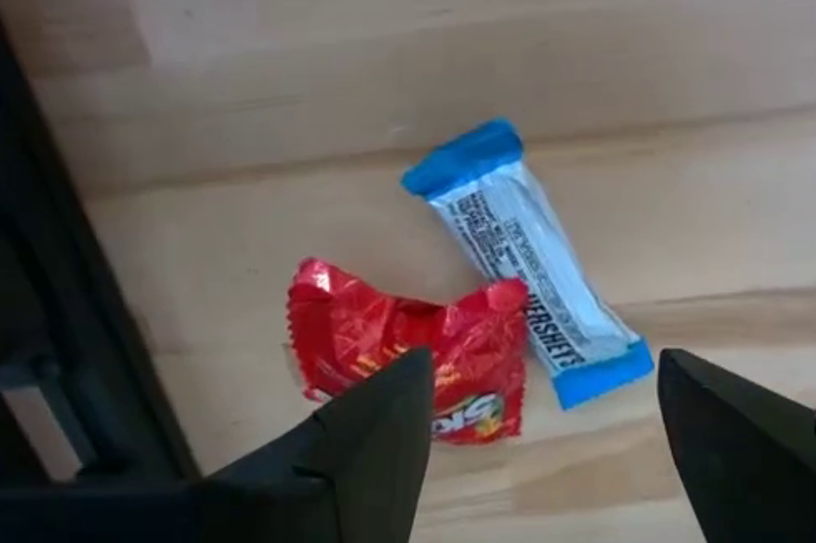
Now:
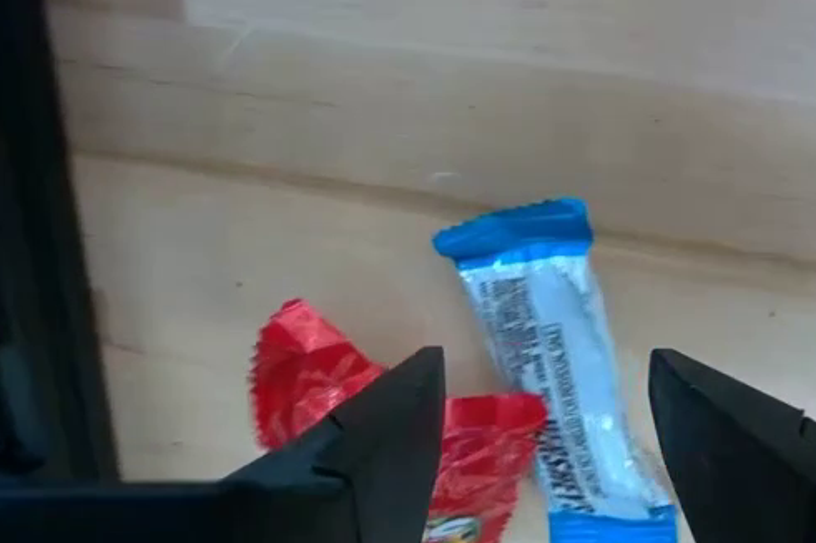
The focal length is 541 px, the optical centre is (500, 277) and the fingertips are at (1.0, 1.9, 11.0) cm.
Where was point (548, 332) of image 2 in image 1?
[509, 226]
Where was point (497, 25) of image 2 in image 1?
[405, 3]
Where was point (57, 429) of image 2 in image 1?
[144, 431]
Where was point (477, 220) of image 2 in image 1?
[431, 156]
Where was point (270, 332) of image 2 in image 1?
[296, 290]
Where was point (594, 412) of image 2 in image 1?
[562, 279]
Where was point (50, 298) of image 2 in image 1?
[105, 323]
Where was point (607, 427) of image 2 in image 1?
[576, 288]
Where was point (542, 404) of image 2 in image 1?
[521, 283]
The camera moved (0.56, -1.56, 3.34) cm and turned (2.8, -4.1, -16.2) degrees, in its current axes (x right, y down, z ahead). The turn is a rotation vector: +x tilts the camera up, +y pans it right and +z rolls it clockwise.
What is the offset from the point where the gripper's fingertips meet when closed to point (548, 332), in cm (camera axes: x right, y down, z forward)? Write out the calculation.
In image 1: (509, 226)
Lens distortion: small
Without the rotation = (509, 226) rotated by (-2.8, 4.1, 16.2) degrees = (557, 262)
Parallax in y = 262 - 332 = -70 px
Pixels from centre = 262 - 277 = -15 px
Depth = (focal length × move down - pixels from centre × move ahead) / parallax = (541 × (-1.56) - (-15) × 3.34) / (-70) = (-843.96 - (-50.1)) / (-70) = -793.86 / (-70) = 11.3 cm
Right of the camera = (x - centre x) × depth / focal length = (548 - 500) × 11.3 / 541 = 1.0 cm
Down from the camera = (y - centre y) × depth / focal length = (332 - 277) × 11.3 / 541 = 1.1 cm
Offset = (right, down, depth) - fingertips = (1.0, 1.1, 11.3) - (1.0, 1.9, 11.0) = (0.0, -0.8, 0.3) cm
Would closing now pinch that exact spot? maybe
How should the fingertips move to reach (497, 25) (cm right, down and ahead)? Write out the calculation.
In image 1: (405, 3)
Lens distortion: small
Without the rotation = (405, 3) rotated by (-2.8, 4.1, 16.2) degrees = (520, 27)
Parallax in x = 520 - 497 = 23 px
Pixels from centre = 520 - 500 = 20 px
Depth = (focal length × move right - pixels from centre × move ahead) / parallax = (541 × 0.56 - 20 × 3.34) / 23 = (302.96 - 66.8) / 23 = 236.16 / 23 = 10.3 cm
Right of the camera = (x - centre x) × depth / focal length = (497 - 500) × 10.3 / 541 = -0.1 cm
Down from the camera = (y - centre y) × depth / focal length = (25 - 277) × 10.3 / 541 = -4.8 cm
Offset = (right, down, depth) - fingertips = (-0.1, -4.8, 10.3) - (1.0, 1.9, 11.0) = (-1.1, -6.7, -0.7) cm
Would closing now pinch that exact spot? no
